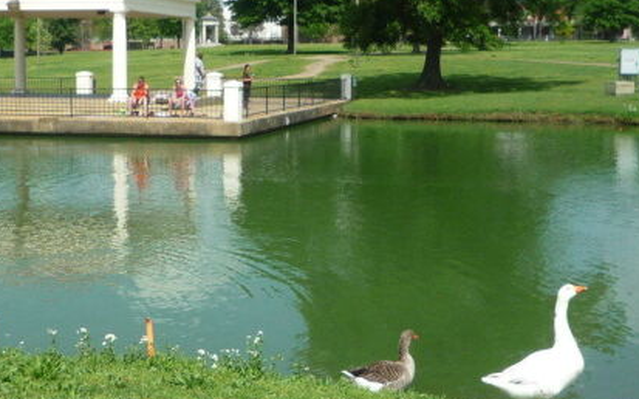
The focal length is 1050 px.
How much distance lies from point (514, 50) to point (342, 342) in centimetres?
7077

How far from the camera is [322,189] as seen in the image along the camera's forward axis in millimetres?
20753

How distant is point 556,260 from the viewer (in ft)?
47.5

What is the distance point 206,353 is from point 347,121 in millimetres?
28691

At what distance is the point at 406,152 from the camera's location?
28.0 meters

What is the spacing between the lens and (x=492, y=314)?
1175 centimetres

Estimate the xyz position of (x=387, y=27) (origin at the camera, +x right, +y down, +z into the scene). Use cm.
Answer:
(281, -713, 4325)

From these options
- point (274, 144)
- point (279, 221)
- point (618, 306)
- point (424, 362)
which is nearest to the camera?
point (424, 362)

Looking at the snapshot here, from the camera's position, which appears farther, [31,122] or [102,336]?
[31,122]

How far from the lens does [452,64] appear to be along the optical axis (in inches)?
2406

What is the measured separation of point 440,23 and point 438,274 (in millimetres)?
29241

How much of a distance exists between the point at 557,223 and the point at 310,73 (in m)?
41.1

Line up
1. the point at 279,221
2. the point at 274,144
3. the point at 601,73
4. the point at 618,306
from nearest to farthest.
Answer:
the point at 618,306 < the point at 279,221 < the point at 274,144 < the point at 601,73

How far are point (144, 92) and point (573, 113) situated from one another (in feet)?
48.6

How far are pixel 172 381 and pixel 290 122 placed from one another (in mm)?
26616

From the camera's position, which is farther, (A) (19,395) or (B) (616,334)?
(B) (616,334)

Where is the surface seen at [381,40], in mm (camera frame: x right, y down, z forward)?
(2599, -6670, 44028)

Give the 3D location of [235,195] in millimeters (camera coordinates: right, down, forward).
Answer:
(-1580, -73, 19729)

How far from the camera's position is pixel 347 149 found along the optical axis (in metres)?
28.5

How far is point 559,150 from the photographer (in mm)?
28191

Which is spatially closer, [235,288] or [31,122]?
[235,288]

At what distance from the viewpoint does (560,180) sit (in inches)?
877

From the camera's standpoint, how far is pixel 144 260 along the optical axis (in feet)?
45.7
